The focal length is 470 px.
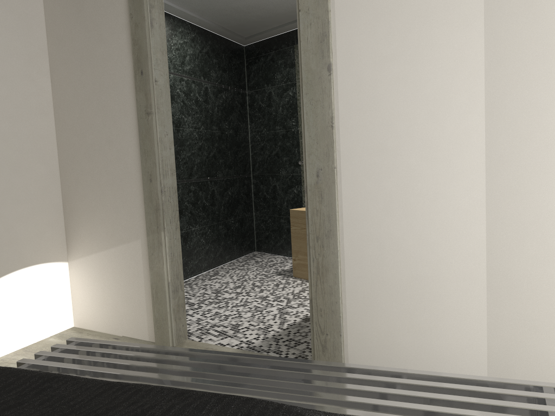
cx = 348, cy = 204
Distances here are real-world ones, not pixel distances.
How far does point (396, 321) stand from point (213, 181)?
372cm

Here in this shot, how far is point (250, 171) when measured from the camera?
648 cm

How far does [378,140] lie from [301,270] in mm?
2798

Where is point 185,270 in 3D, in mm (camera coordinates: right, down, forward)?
(-1757, 713, 5104)

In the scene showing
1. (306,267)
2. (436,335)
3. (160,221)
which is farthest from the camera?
(306,267)

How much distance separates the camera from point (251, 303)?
165 inches

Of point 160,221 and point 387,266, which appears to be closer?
point 387,266

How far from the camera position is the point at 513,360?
235 centimetres

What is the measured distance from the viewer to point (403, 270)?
2.49 meters

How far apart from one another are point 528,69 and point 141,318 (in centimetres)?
297

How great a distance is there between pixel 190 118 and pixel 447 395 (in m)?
4.60

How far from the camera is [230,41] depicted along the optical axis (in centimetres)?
601

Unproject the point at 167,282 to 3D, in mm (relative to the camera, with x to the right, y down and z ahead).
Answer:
(-1226, 529, 3210)

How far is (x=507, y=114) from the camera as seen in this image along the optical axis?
2.25 m

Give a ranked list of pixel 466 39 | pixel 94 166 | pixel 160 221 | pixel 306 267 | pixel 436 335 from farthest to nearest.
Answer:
pixel 306 267 > pixel 94 166 > pixel 160 221 > pixel 436 335 > pixel 466 39

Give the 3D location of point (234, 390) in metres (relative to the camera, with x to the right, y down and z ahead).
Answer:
(-0.35, 0.57, 1.45)

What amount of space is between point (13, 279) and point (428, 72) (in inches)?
122

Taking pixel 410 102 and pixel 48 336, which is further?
pixel 48 336

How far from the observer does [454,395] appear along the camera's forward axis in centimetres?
135

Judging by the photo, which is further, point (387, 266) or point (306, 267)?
point (306, 267)

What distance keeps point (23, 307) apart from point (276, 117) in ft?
11.6

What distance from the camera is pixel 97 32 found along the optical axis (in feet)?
10.8

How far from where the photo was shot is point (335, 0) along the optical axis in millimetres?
2448
